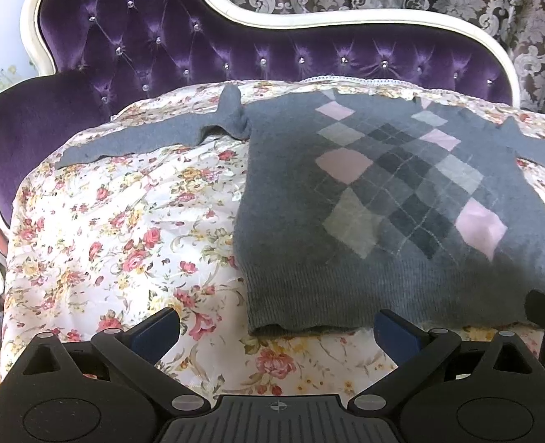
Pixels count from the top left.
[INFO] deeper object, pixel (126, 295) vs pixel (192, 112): pixel (192, 112)
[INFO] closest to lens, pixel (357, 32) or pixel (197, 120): pixel (197, 120)
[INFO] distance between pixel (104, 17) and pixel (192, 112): 0.385 meters
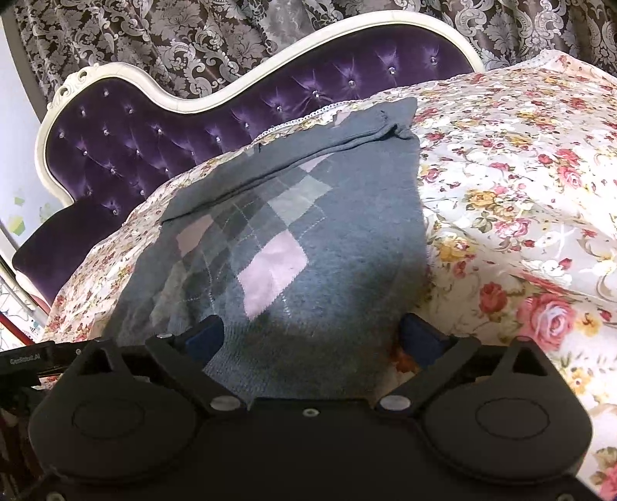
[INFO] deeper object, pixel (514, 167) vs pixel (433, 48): pixel (433, 48)
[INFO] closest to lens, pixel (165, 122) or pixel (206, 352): pixel (206, 352)
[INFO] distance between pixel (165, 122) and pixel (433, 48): 0.705 meters
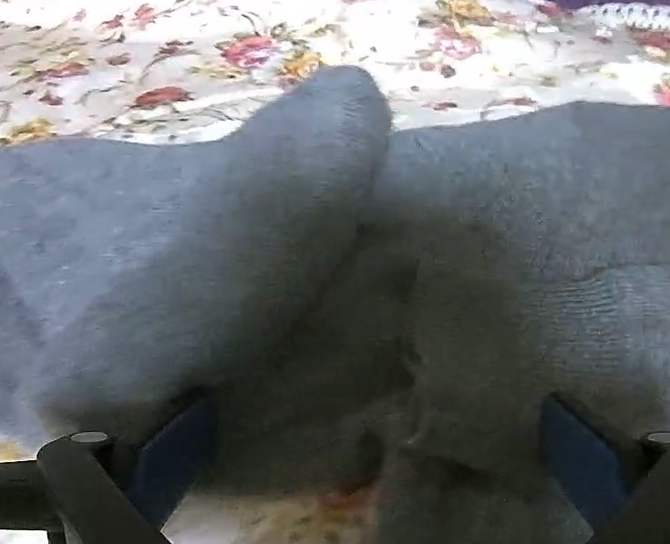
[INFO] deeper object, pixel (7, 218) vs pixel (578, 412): pixel (7, 218)
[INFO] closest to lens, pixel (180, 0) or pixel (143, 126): pixel (143, 126)
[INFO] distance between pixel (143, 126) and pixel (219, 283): 0.110 meters
